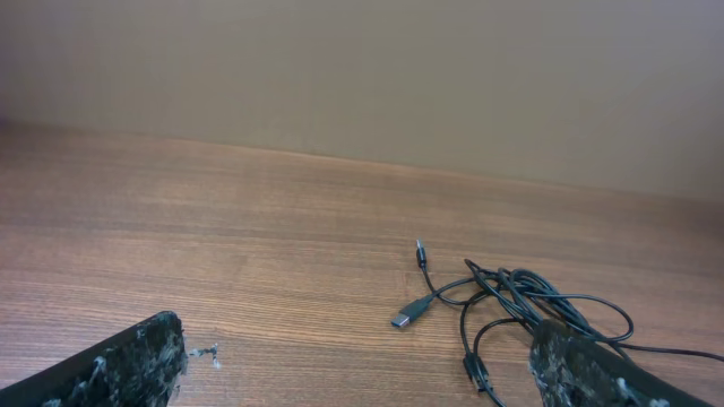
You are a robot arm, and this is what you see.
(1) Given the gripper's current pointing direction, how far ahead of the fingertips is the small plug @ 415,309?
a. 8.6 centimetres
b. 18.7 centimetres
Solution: b
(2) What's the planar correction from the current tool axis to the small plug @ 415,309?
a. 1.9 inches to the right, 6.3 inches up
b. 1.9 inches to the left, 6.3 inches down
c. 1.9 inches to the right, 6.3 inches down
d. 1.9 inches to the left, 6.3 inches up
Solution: c
